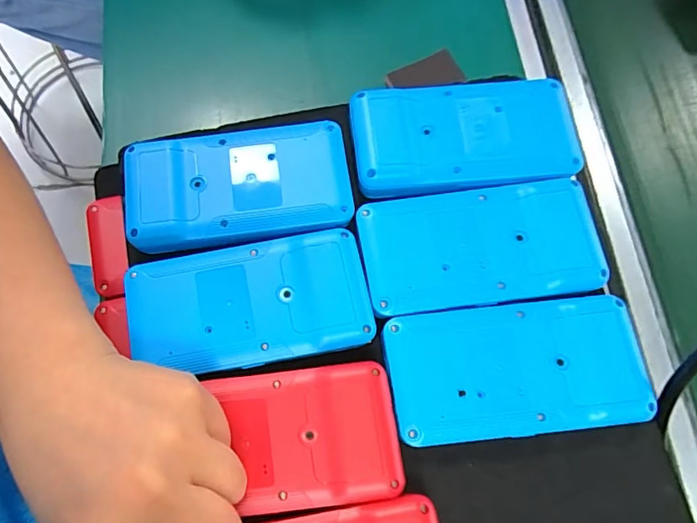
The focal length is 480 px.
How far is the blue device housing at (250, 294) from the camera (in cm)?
24.2
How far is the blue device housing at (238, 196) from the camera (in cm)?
25.9
